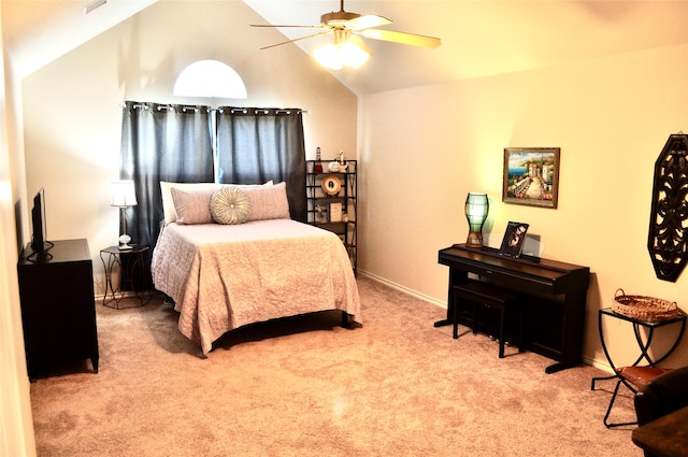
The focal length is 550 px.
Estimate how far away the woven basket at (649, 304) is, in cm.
311.6
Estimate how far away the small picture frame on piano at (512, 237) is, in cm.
409.0
